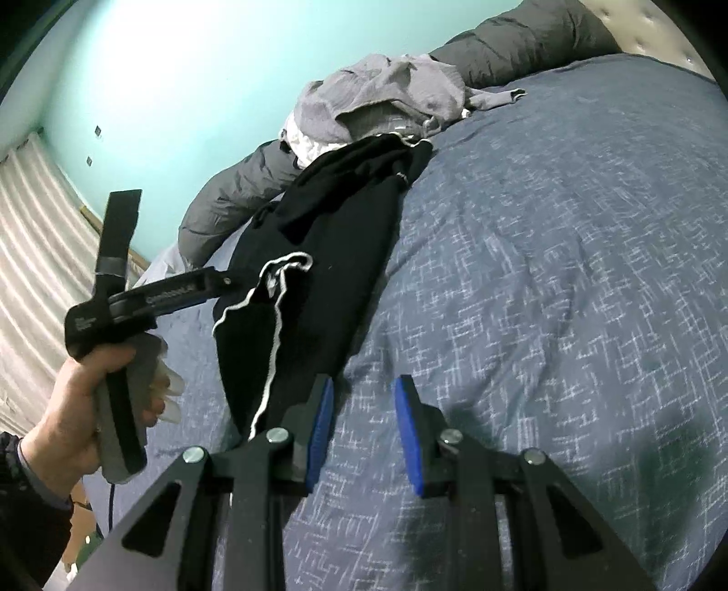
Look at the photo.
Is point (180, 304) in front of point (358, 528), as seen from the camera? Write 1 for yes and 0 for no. 0
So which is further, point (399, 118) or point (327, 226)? point (399, 118)
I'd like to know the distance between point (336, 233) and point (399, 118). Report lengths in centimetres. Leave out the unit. 35.5
